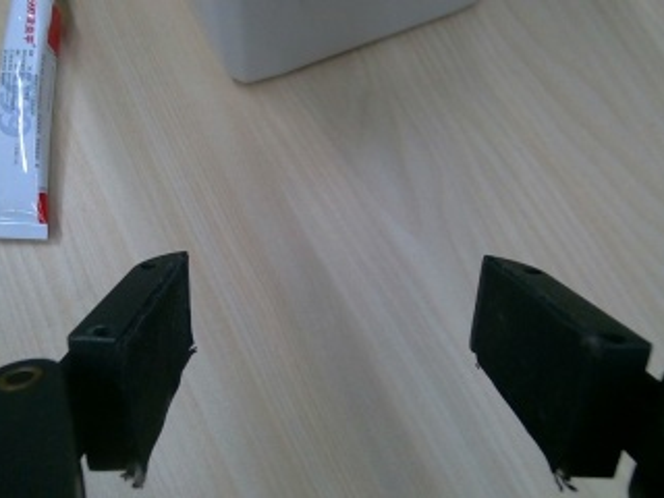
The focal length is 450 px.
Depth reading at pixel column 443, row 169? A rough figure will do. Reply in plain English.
Depth: 10in.
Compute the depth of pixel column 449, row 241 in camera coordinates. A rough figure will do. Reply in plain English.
The camera is 9in from pixel column 449, row 241.
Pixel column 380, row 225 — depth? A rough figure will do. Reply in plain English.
It's roughly 9in from the lens.
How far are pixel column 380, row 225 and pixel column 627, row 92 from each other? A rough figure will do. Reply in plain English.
Approximately 7in.
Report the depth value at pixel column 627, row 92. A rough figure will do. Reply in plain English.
11in or so.
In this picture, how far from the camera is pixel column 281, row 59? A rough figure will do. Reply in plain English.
9in.
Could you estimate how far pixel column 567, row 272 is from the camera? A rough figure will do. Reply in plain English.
Roughly 10in.
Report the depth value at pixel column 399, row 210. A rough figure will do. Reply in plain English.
The depth is 9in.
